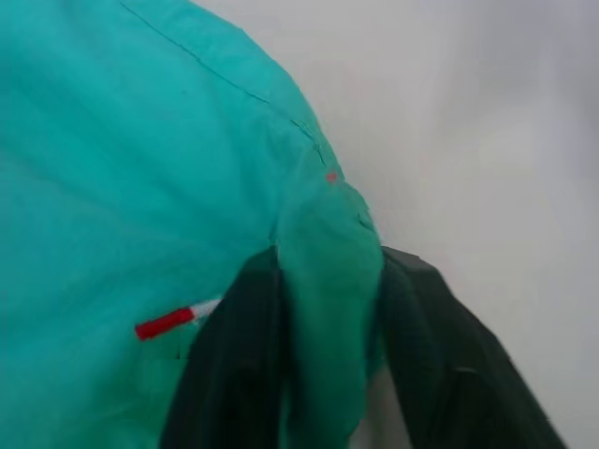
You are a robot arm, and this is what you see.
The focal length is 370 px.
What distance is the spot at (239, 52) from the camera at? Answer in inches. about 4.4 in
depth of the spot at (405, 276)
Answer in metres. about 0.073 m
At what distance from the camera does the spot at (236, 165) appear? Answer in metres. about 0.101 m
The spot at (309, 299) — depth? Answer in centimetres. about 7.4 cm
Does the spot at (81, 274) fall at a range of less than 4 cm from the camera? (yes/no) no
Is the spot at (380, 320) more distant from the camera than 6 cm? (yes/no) yes
